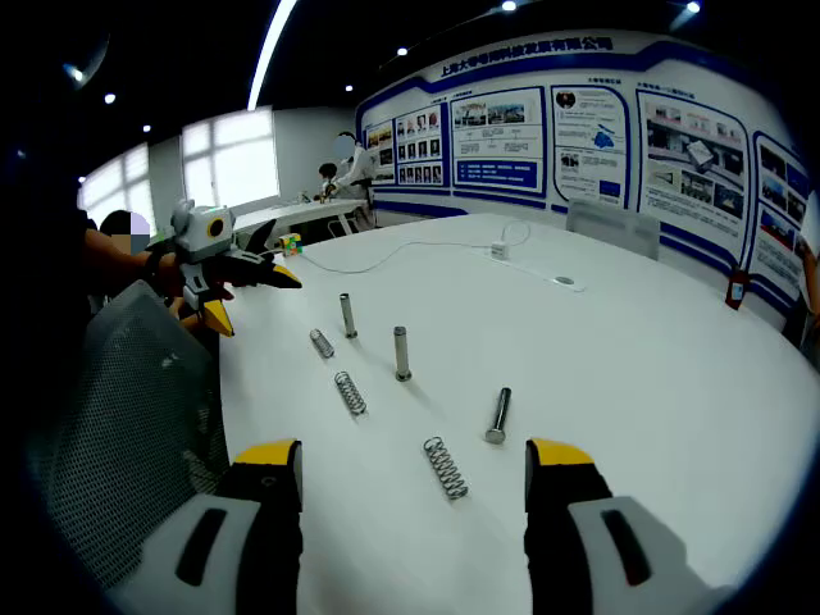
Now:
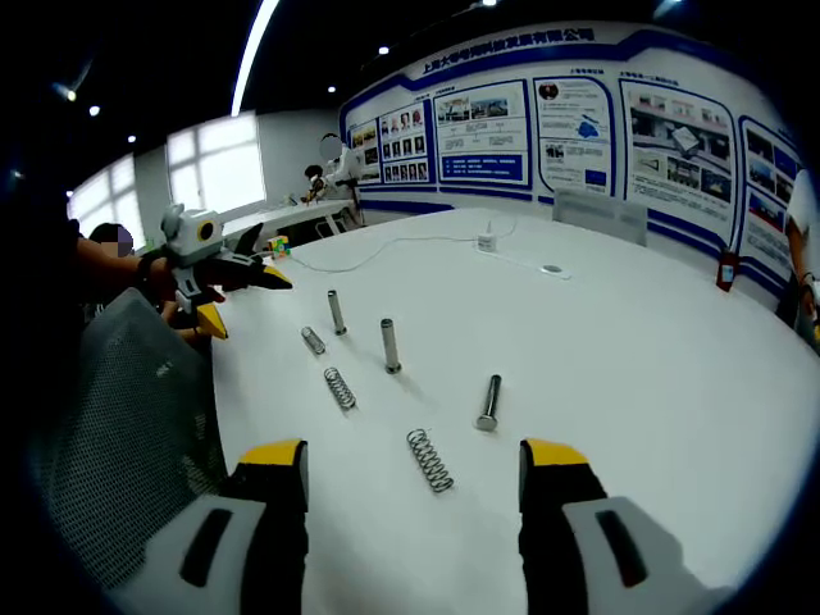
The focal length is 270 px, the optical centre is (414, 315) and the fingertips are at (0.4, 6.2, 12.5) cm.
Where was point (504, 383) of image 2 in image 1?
[513, 395]
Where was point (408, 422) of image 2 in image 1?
[417, 430]
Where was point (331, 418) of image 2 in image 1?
[339, 422]
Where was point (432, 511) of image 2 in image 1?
[442, 518]
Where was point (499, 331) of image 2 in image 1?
[509, 342]
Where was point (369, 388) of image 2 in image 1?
[378, 394]
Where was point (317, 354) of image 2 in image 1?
[325, 357]
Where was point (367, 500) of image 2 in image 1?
[374, 505]
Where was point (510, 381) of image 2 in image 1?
[519, 393]
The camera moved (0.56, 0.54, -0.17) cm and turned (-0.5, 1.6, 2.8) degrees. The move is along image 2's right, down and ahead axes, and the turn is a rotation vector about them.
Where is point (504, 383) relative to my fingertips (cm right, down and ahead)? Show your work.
Same point in image 1: (513, 395)
Lens distortion: small
With the camera's turn undone = (513, 395) rotated by (0.5, -1.6, -2.8) degrees = (508, 387)
Disparity in x = 508 − 504 = 4 px, too small to triangulate
Estimated depth ≈ 24.6 cm
Right of the camera ≈ 8.7 cm
Down from the camera ≈ 6.5 cm
Offset = (right, down, depth) − fingertips = (8.7, 6.5, 24.6) − (0.4, 6.2, 12.5) = (8.3, 0.3, 12.1) cm
Between the fingers? no
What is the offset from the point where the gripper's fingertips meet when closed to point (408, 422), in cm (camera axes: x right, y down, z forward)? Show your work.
Same point in image 1: (417, 430)
Lens distortion: small
With the camera's turn undone = (417, 430) rotated by (0.5, -1.6, -2.8) degrees = (415, 427)
Disparity in x = 415 − 408 = 7 px, too small to triangulate
Estimated depth ≈ 21.7 cm
Right of the camera ≈ -0.6 cm
Down from the camera ≈ 9.0 cm
Offset = (right, down, depth) − fingertips = (-0.6, 9.0, 21.7) − (0.4, 6.2, 12.5) = (-1.0, 2.8, 9.2) cm
Between the fingers? no
